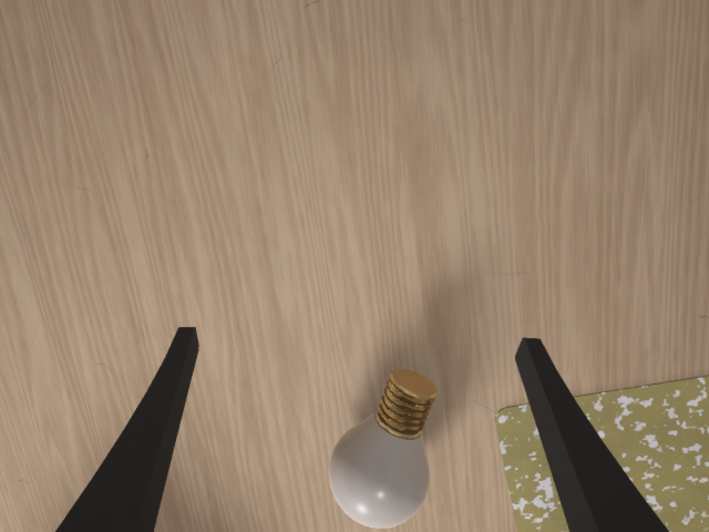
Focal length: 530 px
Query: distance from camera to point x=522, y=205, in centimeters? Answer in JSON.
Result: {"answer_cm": 27}
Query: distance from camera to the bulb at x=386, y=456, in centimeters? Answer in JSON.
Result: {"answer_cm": 27}
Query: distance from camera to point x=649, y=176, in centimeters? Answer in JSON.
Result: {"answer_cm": 26}
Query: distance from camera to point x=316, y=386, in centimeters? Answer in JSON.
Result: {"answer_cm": 31}
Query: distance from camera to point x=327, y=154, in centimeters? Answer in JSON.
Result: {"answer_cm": 27}
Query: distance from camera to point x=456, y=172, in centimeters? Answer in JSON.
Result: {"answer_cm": 27}
